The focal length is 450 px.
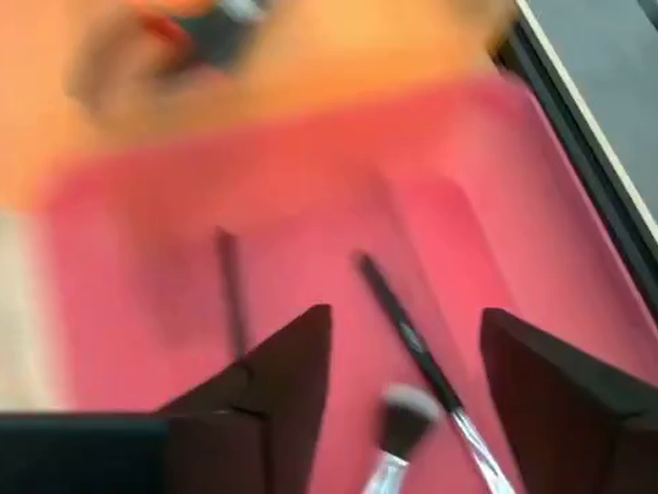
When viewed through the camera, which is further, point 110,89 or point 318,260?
point 110,89

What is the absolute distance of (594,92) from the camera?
1.389m

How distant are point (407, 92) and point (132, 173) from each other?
0.351ft

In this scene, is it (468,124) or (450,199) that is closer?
(468,124)

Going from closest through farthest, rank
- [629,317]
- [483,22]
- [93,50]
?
[629,317] < [483,22] < [93,50]

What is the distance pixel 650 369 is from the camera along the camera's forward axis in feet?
0.495

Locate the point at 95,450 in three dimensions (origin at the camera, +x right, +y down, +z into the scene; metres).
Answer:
(-0.018, 0.016, 0.036)

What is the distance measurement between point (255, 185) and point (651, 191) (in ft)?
4.928

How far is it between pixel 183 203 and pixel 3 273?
83mm

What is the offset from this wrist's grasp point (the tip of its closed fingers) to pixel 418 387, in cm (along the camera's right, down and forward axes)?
(2.1, 4.4, 8.9)

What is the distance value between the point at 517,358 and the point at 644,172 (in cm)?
157.3

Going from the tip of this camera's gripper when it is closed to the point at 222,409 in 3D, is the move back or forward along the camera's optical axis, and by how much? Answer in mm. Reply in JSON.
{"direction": "back", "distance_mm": 47}

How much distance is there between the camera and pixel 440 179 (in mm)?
229

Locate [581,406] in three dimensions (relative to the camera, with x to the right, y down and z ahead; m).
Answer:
(0.036, 0.023, 0.060)

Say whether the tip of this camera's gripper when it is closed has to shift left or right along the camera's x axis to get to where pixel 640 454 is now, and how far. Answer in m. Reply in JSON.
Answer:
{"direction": "right", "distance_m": 0.017}

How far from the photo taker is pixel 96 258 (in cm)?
20.5

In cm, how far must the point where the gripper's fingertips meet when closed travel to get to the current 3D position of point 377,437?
9.8

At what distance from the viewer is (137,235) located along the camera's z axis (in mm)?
209

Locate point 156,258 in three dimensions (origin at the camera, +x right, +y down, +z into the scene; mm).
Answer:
(-77, 5, 207)

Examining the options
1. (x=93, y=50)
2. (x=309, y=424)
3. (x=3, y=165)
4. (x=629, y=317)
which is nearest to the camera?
(x=309, y=424)

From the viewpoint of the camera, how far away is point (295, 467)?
0.247ft

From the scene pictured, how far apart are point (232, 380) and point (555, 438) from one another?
52 mm

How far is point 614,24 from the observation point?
1494mm

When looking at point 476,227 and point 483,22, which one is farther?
point 476,227

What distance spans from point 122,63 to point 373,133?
142 mm

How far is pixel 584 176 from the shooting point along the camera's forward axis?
0.215 m

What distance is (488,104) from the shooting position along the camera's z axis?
7.43 inches
